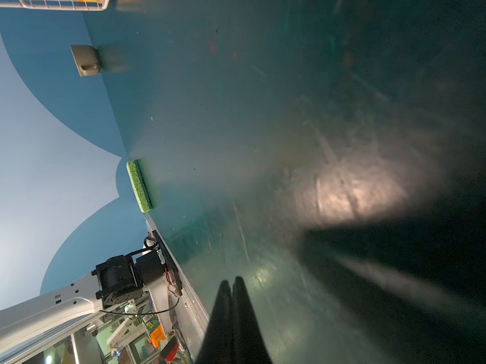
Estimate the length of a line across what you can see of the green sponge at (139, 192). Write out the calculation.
Physical size ≈ 11.5 cm
Edges: (130, 161), (146, 211)
Apparent size = √((146 - 130)² + (211 - 161)²) = 52 px
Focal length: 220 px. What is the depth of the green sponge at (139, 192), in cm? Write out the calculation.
Distance from the camera = focal length × physical size / apparent size = 220 × 11.5 / 52 = 48.7 cm
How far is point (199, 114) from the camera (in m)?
0.138
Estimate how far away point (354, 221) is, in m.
0.066
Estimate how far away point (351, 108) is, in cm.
5.7
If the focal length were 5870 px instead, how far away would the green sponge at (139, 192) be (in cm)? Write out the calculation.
Distance from the camera = focal length × physical size / apparent size = 5870 × 11.5 / 52 = 1298.2 cm
